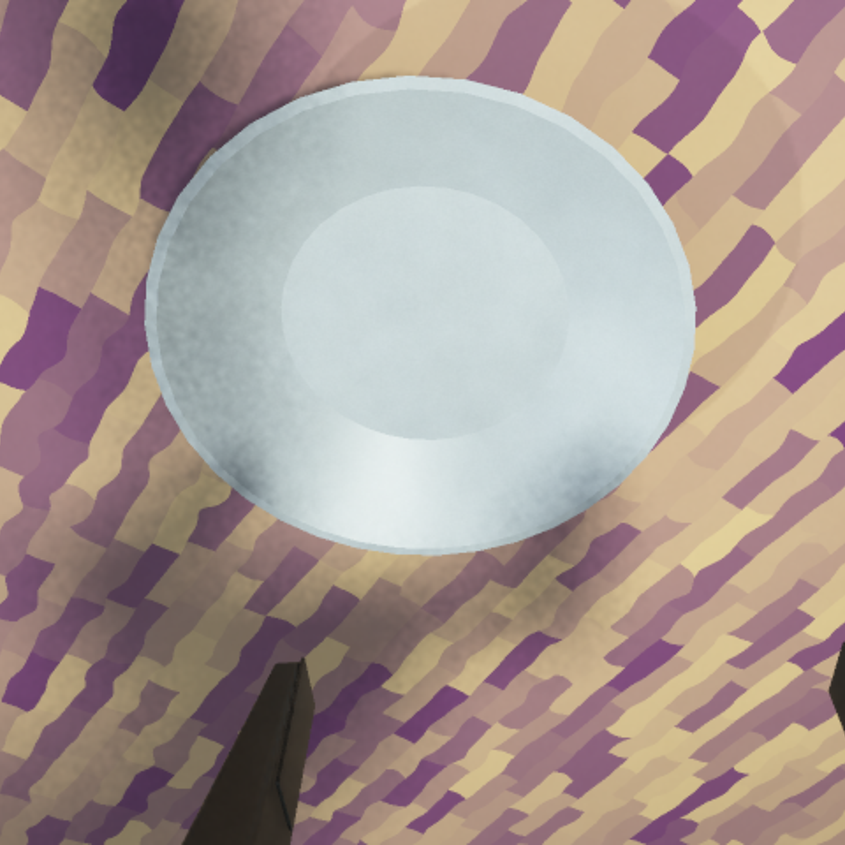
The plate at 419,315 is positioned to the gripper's left.
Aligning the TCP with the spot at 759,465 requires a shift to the right.
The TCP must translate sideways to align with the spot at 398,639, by 1.9 inches left.
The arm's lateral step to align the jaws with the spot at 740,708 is 3.8 inches right.
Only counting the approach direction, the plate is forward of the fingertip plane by 5.4 inches.
